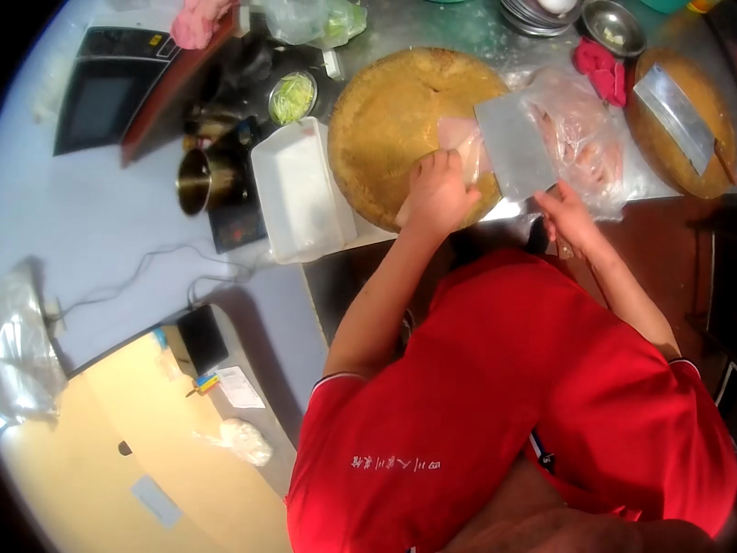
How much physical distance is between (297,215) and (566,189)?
0.648 metres

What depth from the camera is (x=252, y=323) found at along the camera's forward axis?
84.5 cm

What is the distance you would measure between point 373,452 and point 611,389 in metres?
0.200

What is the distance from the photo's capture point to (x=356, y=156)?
1.794 ft

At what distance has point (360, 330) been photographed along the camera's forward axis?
387mm

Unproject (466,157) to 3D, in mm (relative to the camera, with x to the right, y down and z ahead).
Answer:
(166, -211, 447)

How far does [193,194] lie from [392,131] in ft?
1.891

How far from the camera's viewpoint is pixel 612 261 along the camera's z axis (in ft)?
0.986

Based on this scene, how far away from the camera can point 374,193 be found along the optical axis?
1.777ft

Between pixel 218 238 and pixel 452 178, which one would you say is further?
pixel 218 238

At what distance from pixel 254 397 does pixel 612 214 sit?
38.15 inches

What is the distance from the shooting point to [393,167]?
1.716 feet

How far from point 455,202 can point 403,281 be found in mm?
142

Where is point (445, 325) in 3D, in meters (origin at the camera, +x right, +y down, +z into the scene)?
(0.086, 0.055, 0.309)

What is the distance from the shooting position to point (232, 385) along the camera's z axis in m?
0.781

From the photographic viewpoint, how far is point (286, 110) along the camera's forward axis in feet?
2.148

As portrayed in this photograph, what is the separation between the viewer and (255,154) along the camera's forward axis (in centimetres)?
68.5

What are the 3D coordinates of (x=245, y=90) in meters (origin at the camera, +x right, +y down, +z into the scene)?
(-0.409, -0.584, 0.702)

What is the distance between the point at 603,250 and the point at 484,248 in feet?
3.400
